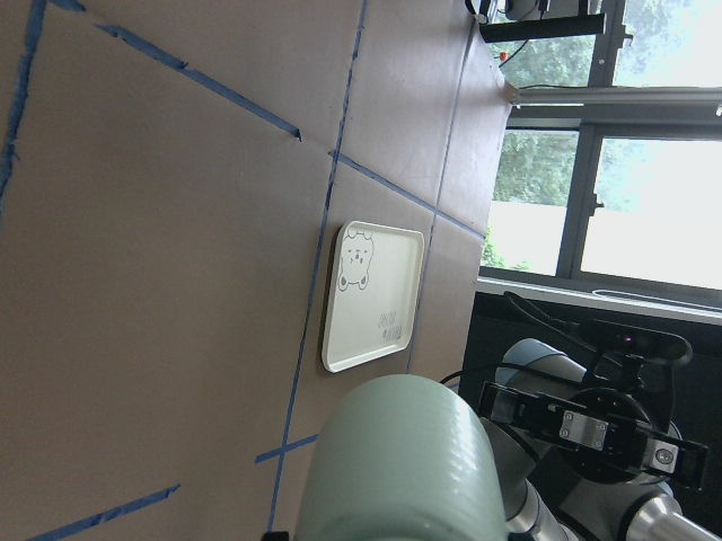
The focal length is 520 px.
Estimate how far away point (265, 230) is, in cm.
59.0
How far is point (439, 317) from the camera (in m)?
1.180
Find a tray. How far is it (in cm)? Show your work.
Position in the image: (377, 258)
Edges: (363, 362), (382, 226)
Apparent size = sqrt((382 - 363)^2 + (362 - 226)^2) = 137 px
Physical size: about 22.4 cm
Distance = focal length * physical size / apparent size = 520 * 22.4 / 137 = 85.0 cm
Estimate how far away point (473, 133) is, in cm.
119.7
